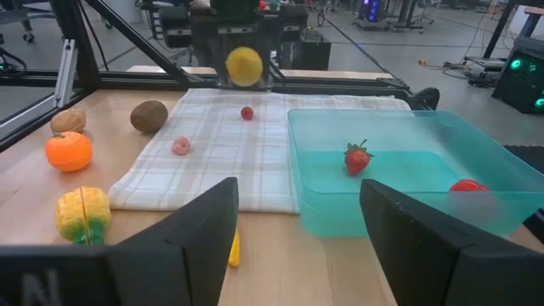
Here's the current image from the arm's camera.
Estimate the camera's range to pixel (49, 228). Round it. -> 30 cm
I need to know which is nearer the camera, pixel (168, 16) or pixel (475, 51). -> Pixel (168, 16)
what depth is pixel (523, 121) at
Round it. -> 249 cm
